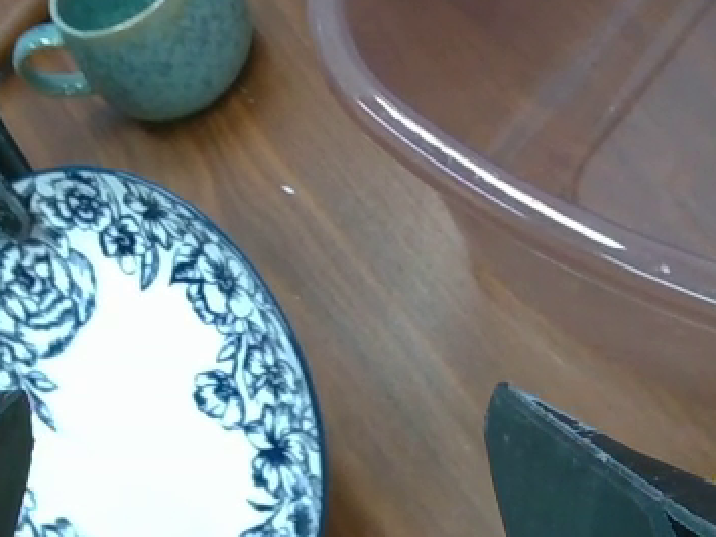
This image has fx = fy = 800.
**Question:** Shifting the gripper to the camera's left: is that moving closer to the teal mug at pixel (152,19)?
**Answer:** yes

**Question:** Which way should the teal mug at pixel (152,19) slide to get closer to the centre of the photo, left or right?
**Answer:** right

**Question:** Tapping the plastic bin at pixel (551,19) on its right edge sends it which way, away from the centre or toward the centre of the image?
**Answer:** toward the centre

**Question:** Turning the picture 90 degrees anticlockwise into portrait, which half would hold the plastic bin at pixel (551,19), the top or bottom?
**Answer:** top

